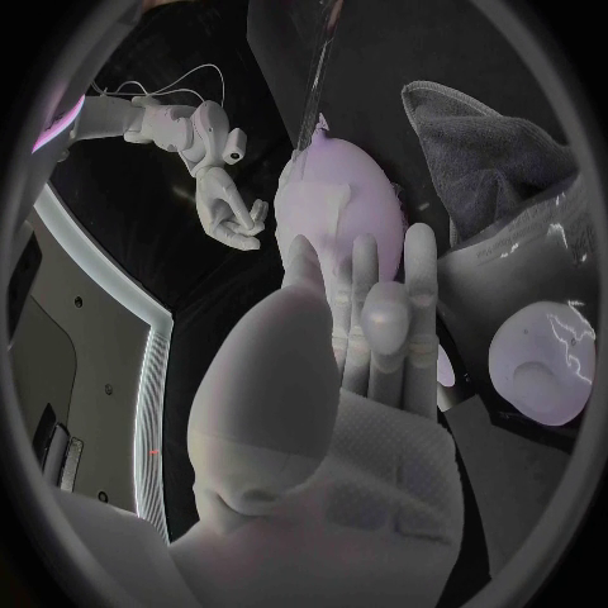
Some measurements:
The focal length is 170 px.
Judging by depth only, is point 200,272 nearer to the viewer than point 198,354?
Answer: No.
camera to point 411,196 distance pls
Answer: 15.7 cm.
Please compare point 378,141 and point 169,413 and say which is nearer to the camera.
Answer: Point 378,141.
What's farther from the viewpoint: point 256,295 or point 214,250?
Answer: Point 214,250.
